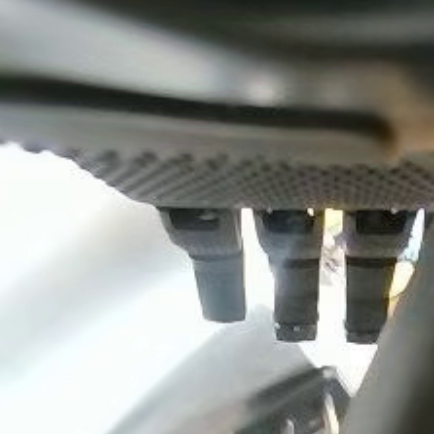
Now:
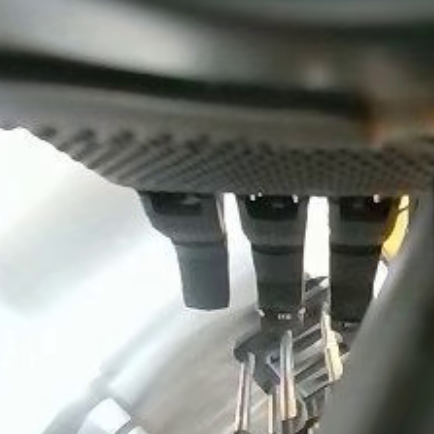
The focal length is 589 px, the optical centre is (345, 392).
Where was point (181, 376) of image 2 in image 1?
out of view
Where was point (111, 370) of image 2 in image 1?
out of view
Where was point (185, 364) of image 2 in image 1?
out of view
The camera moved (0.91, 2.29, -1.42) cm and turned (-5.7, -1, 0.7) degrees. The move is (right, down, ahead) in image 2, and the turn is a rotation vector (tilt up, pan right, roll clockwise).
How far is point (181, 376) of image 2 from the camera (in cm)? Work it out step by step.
In image 1: out of view, so can't triangulate
Estimated depth ≈ 44.0 cm
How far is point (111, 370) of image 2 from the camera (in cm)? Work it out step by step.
In image 1: out of view, so can't triangulate
Estimated depth ≈ 43.7 cm
